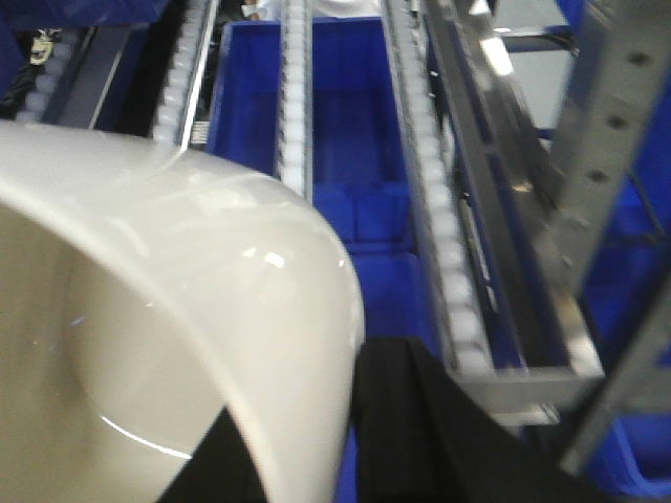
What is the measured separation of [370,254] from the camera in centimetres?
94.5

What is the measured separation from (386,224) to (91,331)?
0.780 meters

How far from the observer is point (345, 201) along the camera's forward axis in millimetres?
849

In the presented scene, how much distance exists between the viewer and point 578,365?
0.390 metres

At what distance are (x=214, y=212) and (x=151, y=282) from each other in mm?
26

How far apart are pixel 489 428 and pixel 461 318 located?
0.355 m

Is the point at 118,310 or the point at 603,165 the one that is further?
the point at 603,165

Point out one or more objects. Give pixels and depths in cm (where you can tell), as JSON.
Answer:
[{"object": "perforated steel post", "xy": [619, 116], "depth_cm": 38.7}, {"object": "white bin", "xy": [158, 315]}]

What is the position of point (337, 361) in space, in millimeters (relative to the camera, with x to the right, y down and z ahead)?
(0, 23, 99)

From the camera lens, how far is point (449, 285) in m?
0.449

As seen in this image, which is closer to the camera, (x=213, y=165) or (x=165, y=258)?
(x=165, y=258)

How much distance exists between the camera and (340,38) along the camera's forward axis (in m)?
1.076

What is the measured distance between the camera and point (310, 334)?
3.73 inches

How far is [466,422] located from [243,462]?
3.6cm

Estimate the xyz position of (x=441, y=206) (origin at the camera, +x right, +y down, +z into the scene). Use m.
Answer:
(0.099, -0.028, 0.504)

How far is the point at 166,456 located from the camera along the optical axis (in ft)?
0.523

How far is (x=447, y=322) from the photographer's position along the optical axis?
0.429 metres

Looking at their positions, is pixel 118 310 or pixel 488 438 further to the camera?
pixel 118 310
